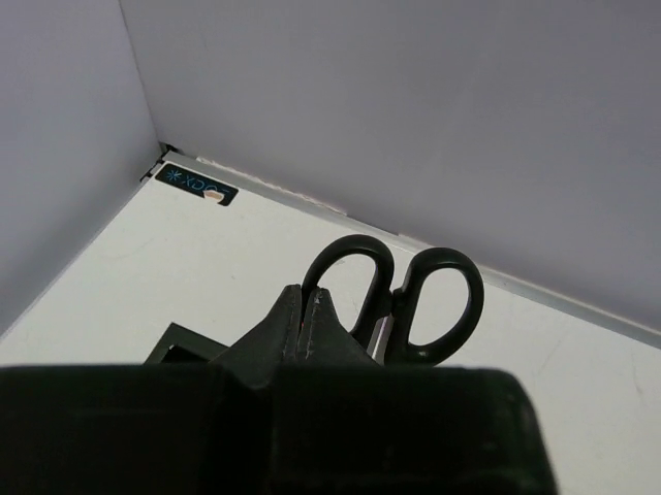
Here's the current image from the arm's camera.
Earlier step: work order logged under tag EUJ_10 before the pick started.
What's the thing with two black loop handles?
A pair of scissors
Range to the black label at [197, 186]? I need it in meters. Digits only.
0.547
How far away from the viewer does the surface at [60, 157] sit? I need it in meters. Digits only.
0.433
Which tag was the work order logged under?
It was logged under tag EUJ_10.
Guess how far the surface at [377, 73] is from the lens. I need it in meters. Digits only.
0.390
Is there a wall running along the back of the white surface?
Yes, a plain wall runs along its back edge.
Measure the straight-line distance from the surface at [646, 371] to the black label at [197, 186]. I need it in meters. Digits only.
0.597
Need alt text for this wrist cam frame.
A dark gripper holds black-handled scissors over a white table in a walled corner.
